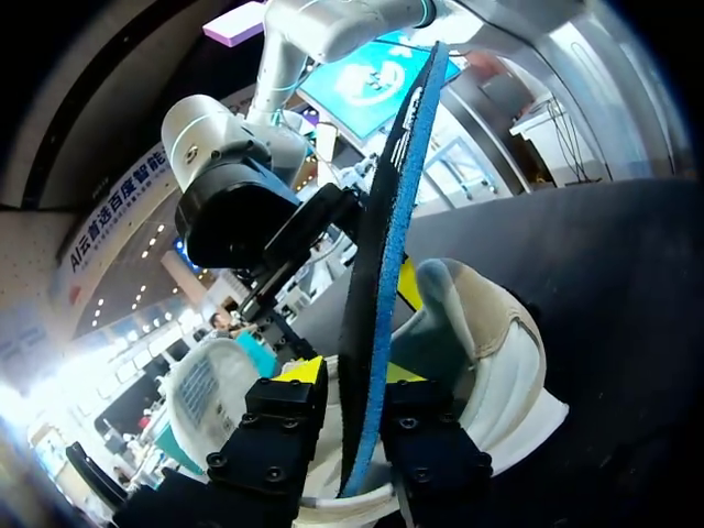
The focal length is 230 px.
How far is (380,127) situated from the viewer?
4.141 ft

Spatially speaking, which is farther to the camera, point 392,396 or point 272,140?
point 272,140

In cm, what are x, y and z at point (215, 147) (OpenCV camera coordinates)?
(-11.6, -10.4, 15.5)

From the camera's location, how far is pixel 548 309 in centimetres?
13.7

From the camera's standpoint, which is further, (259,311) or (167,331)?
(167,331)

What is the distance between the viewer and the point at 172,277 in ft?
16.944

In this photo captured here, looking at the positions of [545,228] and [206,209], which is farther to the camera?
[545,228]

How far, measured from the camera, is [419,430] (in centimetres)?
6.1

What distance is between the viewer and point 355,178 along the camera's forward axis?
9.605 feet

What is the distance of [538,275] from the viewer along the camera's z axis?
0.171 meters

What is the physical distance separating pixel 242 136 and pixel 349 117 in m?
1.369

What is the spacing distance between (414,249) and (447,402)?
47.9cm

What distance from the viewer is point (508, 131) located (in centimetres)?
130.9

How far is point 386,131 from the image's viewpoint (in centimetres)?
129.0

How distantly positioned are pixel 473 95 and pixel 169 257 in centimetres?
740.1

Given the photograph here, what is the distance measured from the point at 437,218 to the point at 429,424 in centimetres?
57.8

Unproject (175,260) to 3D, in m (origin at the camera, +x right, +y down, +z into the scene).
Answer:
(-4.974, -0.264, 5.271)
